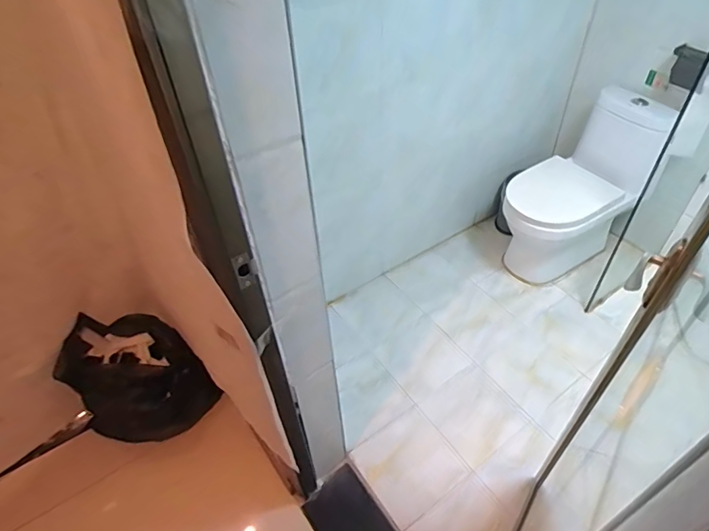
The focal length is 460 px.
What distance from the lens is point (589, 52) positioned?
2058mm

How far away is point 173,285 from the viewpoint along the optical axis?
5.685 ft

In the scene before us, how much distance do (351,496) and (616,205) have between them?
5.201ft

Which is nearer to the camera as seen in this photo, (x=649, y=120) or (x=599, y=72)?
(x=649, y=120)

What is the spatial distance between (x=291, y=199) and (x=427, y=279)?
1535mm

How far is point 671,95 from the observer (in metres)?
1.843

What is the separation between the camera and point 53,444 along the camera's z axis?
5.437 ft

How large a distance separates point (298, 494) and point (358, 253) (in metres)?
0.976

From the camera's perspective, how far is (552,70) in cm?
202.5

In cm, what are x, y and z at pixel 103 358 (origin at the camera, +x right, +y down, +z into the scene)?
(-84.4, 31.8, 165.2)

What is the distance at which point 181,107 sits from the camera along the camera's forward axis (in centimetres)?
57.1

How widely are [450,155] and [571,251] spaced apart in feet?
2.338

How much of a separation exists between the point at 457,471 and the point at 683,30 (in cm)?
204.6

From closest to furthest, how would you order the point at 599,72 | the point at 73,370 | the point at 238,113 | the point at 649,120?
the point at 238,113, the point at 73,370, the point at 649,120, the point at 599,72

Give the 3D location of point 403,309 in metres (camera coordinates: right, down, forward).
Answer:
(0.220, 0.195, 2.013)

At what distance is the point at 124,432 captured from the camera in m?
1.594

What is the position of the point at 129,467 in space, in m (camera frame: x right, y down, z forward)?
(-0.745, 0.677, 1.621)

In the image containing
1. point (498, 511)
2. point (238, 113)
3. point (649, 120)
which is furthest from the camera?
point (649, 120)

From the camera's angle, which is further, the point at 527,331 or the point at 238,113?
the point at 527,331

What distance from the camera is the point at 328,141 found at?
163.9 centimetres

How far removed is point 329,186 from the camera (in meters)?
1.777

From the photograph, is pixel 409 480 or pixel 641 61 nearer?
pixel 409 480

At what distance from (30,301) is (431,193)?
1480mm
